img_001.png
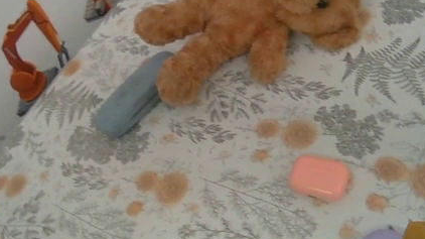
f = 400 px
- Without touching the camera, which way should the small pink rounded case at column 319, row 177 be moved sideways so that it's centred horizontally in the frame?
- left
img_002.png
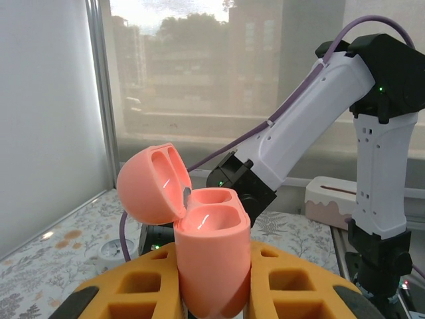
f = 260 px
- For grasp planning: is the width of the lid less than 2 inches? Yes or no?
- yes
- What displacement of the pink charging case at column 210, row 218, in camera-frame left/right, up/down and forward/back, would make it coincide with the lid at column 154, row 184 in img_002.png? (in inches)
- left: 0.5 inches, up: 0.4 inches, back: 0.3 inches
